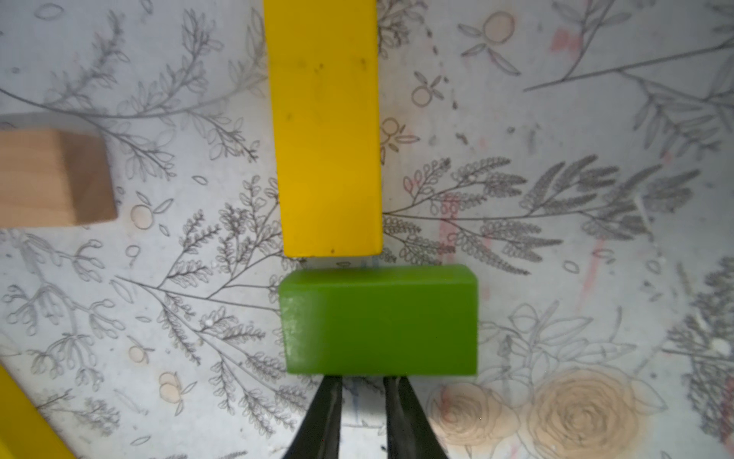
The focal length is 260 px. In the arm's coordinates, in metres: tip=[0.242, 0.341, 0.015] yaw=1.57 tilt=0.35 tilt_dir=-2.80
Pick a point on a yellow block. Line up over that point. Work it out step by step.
Yellow block: at (322, 34)
Where the gripper would land: (365, 371)
Gap right in the image: about -0.011 m
Gap up in the image: about 0.101 m
Image right, in the arm's axes = (cos(yaw), sin(yaw)) = (cos(1.57), sin(1.57)) = (0.001, 1.000)
Image up, in the arm's axes = (-sin(yaw), cos(yaw)) = (-1.000, 0.001)
Move = gap right * image right + gap up * image up = -0.011 * (0.001, 1.000) + 0.101 * (-1.000, 0.001) = (-0.101, -0.011) m
Target = tip + move = (0.242, 0.341) + (-0.101, -0.011) = (0.141, 0.330) m
Distance to move = sqrt((-0.101)^2 + (-0.011)^2) = 0.102 m
Already lined up (within 0.02 m)? 0.102 >= 0.02, so no
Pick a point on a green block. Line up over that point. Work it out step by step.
Green block: at (380, 321)
Where the gripper would land: (365, 371)
Gap right in the image: about 0.006 m
Gap up in the image: about 0.027 m
Image right, in the arm's axes = (cos(yaw), sin(yaw)) = (cos(1.57), sin(1.57)) = (0.001, 1.000)
Image up, in the arm's axes = (-sin(yaw), cos(yaw)) = (-1.000, 0.001)
Move = gap right * image right + gap up * image up = 0.006 * (0.001, 1.000) + 0.027 * (-1.000, 0.001) = (-0.027, 0.006) m
Target = tip + move = (0.242, 0.341) + (-0.027, 0.006) = (0.215, 0.347) m
Distance to move = sqrt((-0.027)^2 + 0.006^2) = 0.028 m
Already lined up (within 0.02 m)? 0.028 >= 0.02, so no
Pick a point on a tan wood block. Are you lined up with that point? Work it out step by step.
Tan wood block: at (72, 201)
Where the gripper would land: (365, 371)
Gap right in the image: about -0.095 m
Gap up in the image: about 0.059 m
Image right, in the arm's axes = (cos(yaw), sin(yaw)) = (cos(1.57), sin(1.57)) = (0.001, 1.000)
Image up, in the arm's axes = (-sin(yaw), cos(yaw)) = (-1.000, 0.001)
Move = gap right * image right + gap up * image up = -0.095 * (0.001, 1.000) + 0.059 * (-1.000, 0.001) = (-0.059, -0.095) m
Target = tip + move = (0.242, 0.341) + (-0.059, -0.095) = (0.183, 0.246) m
Distance to move = sqrt((-0.059)^2 + (-0.095)^2) = 0.112 m
Lined up (within 0.02 m)? 0.112 >= 0.02, so no
